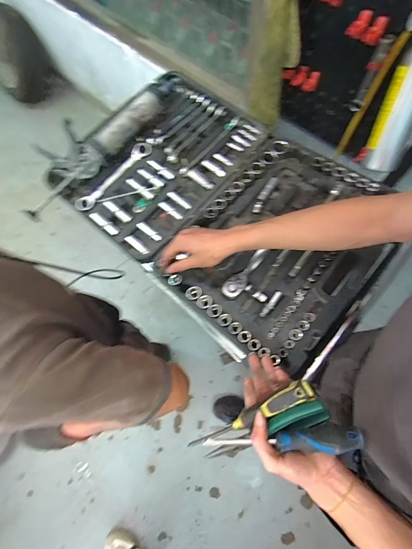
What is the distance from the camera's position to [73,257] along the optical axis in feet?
6.59

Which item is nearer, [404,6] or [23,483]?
[404,6]

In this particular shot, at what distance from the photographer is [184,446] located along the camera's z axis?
1.37 m

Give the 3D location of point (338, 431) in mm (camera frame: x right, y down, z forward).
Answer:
(176, 208, 343)

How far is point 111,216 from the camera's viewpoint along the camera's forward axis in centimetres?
63.4

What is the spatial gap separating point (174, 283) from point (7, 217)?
203.8 centimetres

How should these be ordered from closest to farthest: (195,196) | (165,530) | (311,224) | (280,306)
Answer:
1. (311,224)
2. (280,306)
3. (195,196)
4. (165,530)

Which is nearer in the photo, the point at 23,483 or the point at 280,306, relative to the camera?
the point at 280,306

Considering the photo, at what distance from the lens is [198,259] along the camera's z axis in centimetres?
48.7

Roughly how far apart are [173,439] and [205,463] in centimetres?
20.6

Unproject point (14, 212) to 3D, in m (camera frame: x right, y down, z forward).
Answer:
(-1.426, -0.465, 1.994)

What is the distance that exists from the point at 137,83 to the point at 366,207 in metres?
1.69

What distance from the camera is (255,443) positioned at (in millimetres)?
344

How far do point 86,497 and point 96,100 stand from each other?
8.944 ft

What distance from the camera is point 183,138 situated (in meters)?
0.70

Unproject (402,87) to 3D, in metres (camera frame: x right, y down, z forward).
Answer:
(0.383, -0.365, 0.503)

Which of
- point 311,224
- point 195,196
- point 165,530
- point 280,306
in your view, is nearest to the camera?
point 311,224

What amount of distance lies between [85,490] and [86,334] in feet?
4.92

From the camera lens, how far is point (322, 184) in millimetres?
614

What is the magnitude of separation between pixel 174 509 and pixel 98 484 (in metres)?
0.41

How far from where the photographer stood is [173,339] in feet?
5.09

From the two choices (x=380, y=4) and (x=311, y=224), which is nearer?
(x=311, y=224)

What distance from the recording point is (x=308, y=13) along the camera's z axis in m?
0.60
